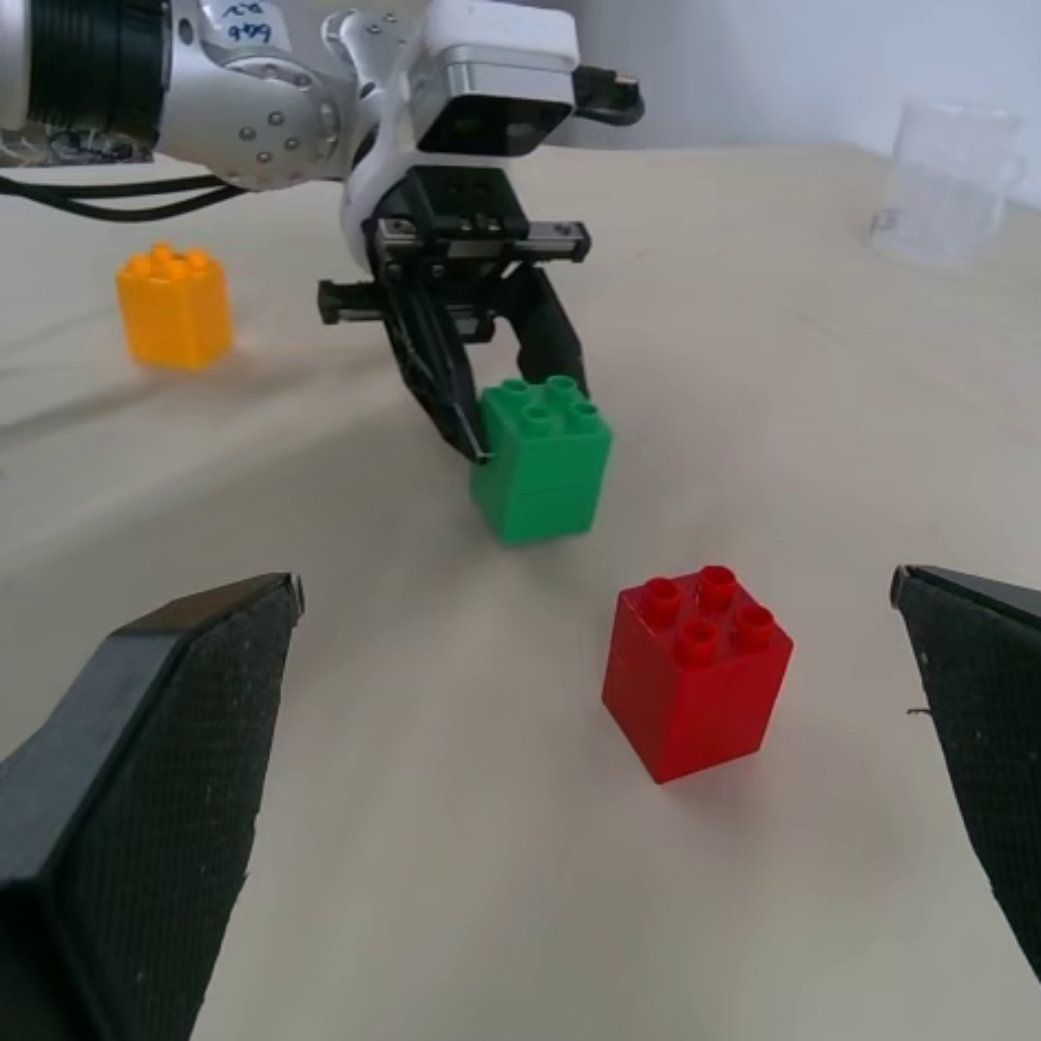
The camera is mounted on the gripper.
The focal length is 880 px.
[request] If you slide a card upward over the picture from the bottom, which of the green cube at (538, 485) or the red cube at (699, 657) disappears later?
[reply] The green cube.
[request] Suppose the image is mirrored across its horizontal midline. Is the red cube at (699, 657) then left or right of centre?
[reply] Right.
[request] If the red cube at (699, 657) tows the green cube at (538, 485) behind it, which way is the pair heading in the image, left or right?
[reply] Right.
